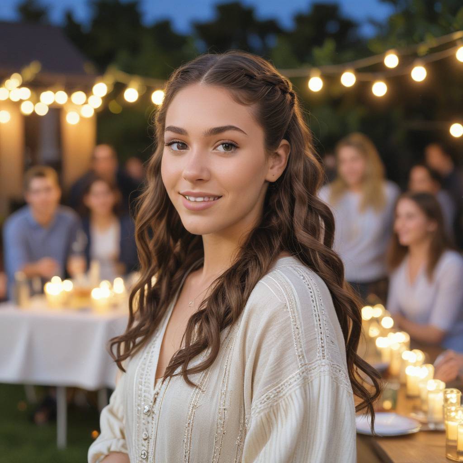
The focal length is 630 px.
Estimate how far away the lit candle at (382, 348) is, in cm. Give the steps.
Opposite edges: (383, 336), (382, 362)
Actual size ≈ 11.3 cm
Apparent size = √((383 - 382)² + (362 - 336)²) = 26 px
Depth = focal length × actual size / apparent size = 630 × 11.3 / 26 = 273.8 cm
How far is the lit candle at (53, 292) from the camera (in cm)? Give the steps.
Opposite edges: (53, 276), (57, 308)
Actual size ≈ 21.4 cm
Apparent size = √((57 - 53)² + (308 - 276)²) = 32 px
Depth = focal length × actual size / apparent size = 630 × 21.4 / 32 = 421.3 cm
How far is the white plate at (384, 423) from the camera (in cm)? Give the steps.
Opposite edges: (356, 424), (420, 424)
Actual size ≈ 20.5 cm
Apparent size = 420 - 356 = 64 px
Depth = focal length × actual size / apparent size = 630 × 20.5 / 64 = 201.8 cm
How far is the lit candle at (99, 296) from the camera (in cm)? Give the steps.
Opposite edges: (102, 281), (102, 312)
Actual size ≈ 20.8 cm
Apparent size = 312 - 281 = 31 px
Depth = focal length × actual size / apparent size = 630 × 20.8 / 31 = 422.7 cm
